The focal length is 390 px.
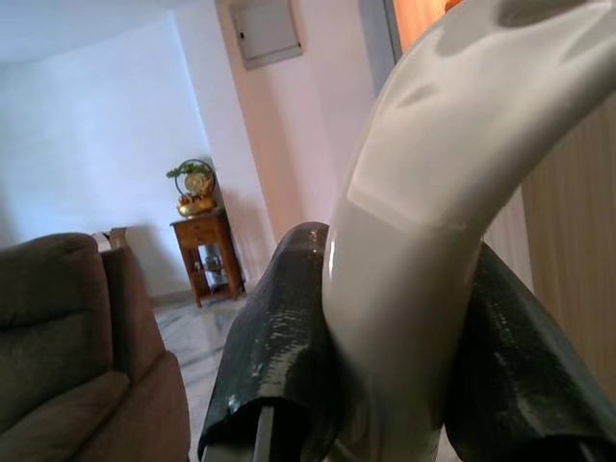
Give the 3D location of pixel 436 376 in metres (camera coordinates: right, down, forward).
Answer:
(0.020, 0.023, 0.060)

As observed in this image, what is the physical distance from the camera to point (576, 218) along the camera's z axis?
975 mm

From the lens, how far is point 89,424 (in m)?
0.926

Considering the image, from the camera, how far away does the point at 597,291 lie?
1.013 metres

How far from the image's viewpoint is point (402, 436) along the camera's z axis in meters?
0.064

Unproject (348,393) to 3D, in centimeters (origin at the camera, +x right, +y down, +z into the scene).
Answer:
(0.6, 2.6, 6.1)

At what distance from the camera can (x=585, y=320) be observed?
1.037m

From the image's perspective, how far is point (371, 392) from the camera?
0.198ft

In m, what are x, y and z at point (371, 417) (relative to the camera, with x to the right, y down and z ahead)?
(0.010, 0.030, 0.062)

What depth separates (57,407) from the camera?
931 millimetres

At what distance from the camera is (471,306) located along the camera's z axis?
0.060 meters

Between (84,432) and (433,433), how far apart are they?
1099 millimetres

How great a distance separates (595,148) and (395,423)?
1120 millimetres

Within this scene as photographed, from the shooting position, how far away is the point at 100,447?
3.074 ft
